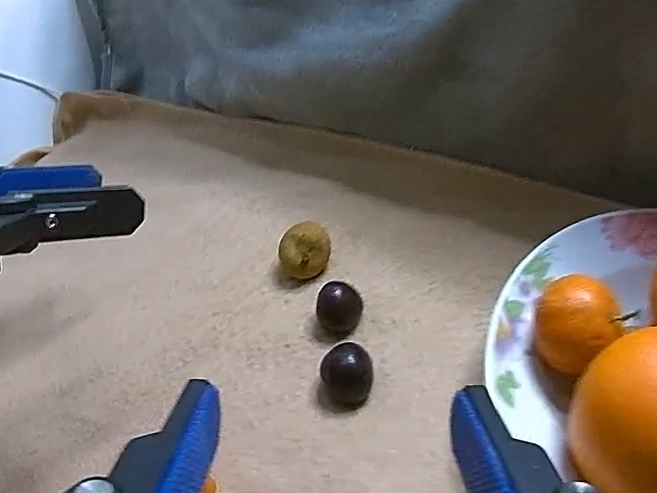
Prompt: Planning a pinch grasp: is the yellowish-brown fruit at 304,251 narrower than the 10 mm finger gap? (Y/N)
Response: N.

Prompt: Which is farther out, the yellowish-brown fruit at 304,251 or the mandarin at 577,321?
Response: I think the yellowish-brown fruit.

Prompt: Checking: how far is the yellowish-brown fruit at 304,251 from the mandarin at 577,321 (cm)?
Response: Approximately 13.7 cm.

